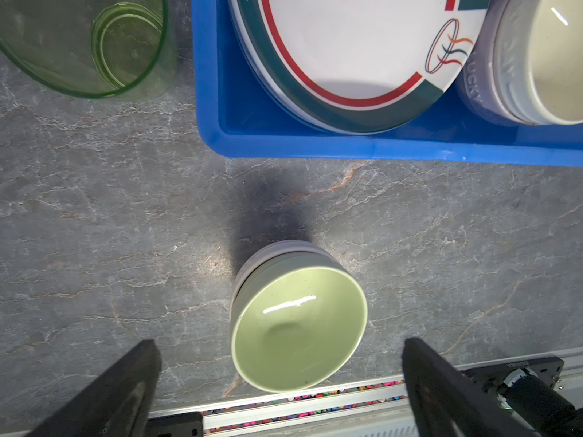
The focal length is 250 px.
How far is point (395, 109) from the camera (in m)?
0.204
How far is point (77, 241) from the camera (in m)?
0.231
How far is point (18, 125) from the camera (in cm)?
20.0
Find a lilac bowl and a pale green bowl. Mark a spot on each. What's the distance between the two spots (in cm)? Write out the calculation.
Lilac bowl: pixel (481, 75), depth ≈ 19.7 cm
Pale green bowl: pixel (296, 329), depth ≈ 25.0 cm
Difference across the image ≈ 25.7 cm
Depth difference = 25.0 − 19.7 = 5.3 cm
Distance = √(difference across the image² + depth difference²) = √(25.7² + 5.3²) = 26.2 cm
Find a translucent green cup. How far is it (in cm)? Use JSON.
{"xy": [80, 46], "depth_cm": 19.3}
